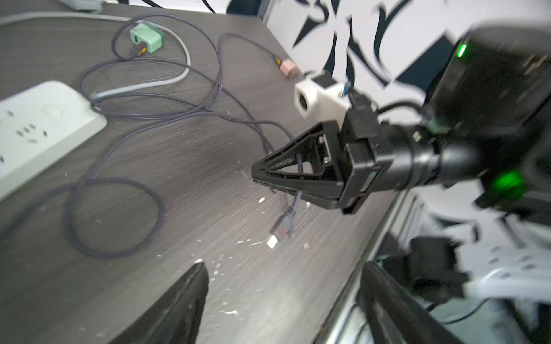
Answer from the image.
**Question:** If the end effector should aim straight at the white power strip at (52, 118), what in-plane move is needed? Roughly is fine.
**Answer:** Move 11 inches to the left and 1 inch up.

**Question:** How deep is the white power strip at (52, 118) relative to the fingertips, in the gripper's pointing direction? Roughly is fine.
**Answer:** Roughly 7 inches ahead of the tips.

